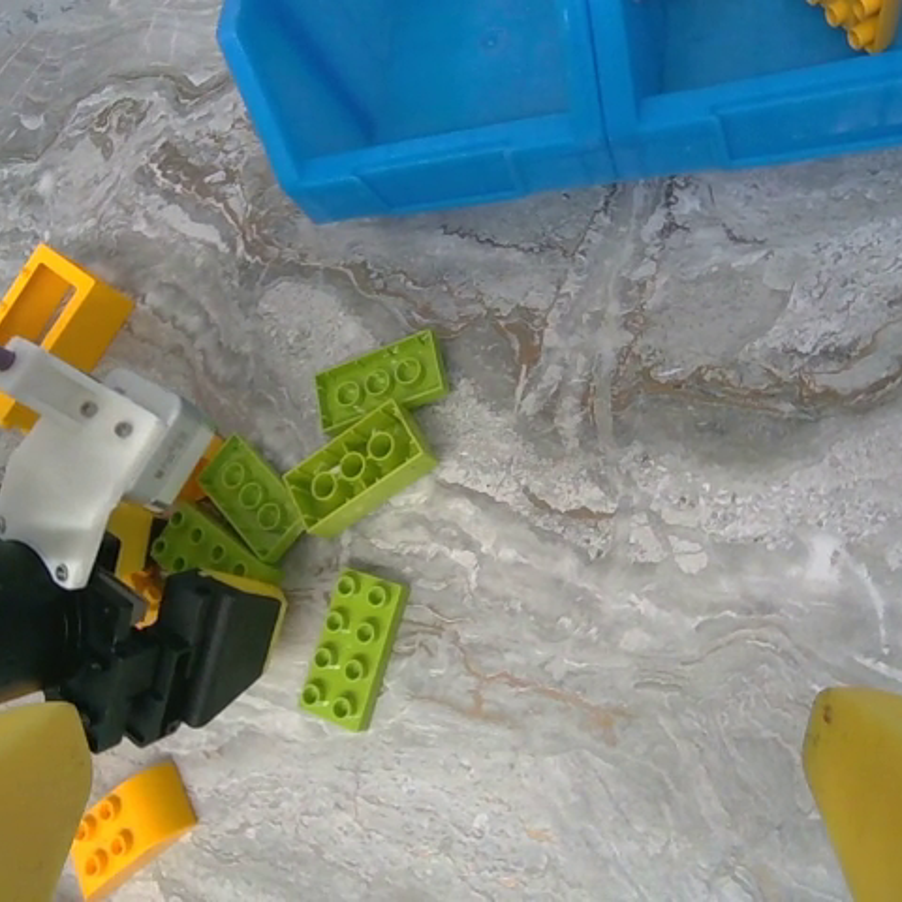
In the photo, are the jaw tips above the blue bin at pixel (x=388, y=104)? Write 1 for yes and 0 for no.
0
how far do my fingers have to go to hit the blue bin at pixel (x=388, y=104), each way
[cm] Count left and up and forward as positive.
(2.7, 7.4, 37.7)
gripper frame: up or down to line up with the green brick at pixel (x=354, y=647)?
down
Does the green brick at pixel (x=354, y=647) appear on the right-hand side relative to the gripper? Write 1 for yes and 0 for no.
0
